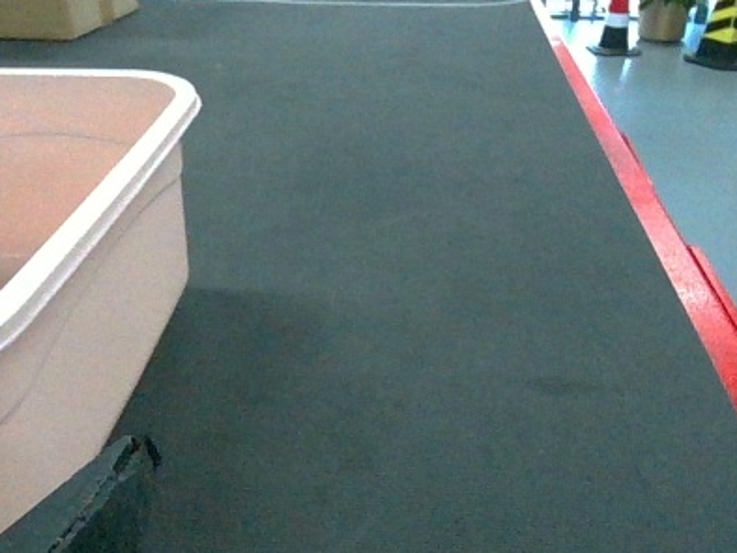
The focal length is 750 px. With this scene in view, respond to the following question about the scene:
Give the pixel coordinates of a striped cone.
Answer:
[730, 12]

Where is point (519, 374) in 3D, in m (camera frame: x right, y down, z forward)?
(0.093, 0.061, 0.462)

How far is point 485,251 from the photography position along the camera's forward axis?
0.605 meters

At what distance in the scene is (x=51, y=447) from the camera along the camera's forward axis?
32.6cm

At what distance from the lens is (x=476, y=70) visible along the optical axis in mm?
1064

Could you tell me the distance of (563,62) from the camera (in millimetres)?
1095

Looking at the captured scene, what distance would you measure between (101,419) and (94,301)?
6.8 cm

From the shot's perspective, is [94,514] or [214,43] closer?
[94,514]

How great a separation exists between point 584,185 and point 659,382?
1.016 ft

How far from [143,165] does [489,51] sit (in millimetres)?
880

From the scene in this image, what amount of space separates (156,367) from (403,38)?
35.19 inches

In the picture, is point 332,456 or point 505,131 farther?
point 505,131

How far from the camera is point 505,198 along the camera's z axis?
2.281 feet

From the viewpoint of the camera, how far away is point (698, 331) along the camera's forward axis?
50.1 centimetres

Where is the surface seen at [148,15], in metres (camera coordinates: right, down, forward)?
(-0.398, -0.474, 1.372)

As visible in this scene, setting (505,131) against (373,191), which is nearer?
(373,191)

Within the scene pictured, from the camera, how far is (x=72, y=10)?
1.189 metres

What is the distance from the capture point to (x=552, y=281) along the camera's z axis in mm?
561
